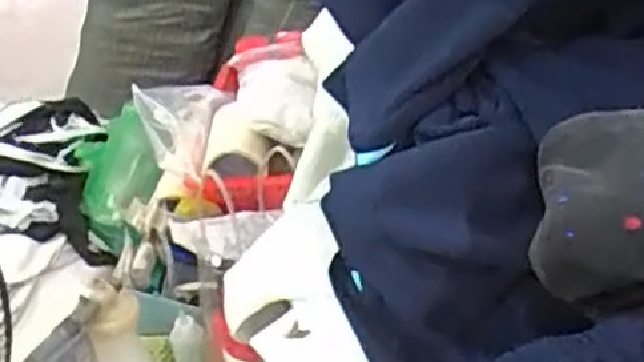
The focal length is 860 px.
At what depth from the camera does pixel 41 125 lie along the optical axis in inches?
64.92

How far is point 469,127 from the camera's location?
503 millimetres

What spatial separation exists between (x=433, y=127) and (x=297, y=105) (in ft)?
2.749

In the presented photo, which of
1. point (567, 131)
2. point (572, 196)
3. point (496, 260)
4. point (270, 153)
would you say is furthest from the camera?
point (270, 153)

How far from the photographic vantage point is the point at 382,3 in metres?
0.649

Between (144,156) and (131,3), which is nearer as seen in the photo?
(144,156)

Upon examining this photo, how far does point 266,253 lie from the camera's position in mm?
661

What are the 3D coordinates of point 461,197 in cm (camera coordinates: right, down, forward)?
(8.1, 1.0, 50.1)

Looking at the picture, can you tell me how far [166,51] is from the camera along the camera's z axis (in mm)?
2439

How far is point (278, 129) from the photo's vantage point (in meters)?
1.262

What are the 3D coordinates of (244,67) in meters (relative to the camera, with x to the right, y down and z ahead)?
(-0.137, -0.201, 1.521)

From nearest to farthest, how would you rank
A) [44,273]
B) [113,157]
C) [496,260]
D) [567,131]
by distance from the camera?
1. [567,131]
2. [496,260]
3. [44,273]
4. [113,157]

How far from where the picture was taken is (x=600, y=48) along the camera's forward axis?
533 millimetres

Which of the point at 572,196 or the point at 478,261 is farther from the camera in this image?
the point at 478,261

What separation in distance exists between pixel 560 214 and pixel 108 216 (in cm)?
122.8

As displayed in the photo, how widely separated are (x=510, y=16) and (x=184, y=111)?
0.937 m

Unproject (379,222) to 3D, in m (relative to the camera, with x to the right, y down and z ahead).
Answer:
(0.035, 0.025, 0.516)

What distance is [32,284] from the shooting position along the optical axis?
144.3 centimetres

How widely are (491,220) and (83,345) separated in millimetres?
593

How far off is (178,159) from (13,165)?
0.449 meters

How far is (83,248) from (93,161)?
0.164 m

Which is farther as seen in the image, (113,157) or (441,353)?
(113,157)

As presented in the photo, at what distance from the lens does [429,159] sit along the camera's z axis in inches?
20.27
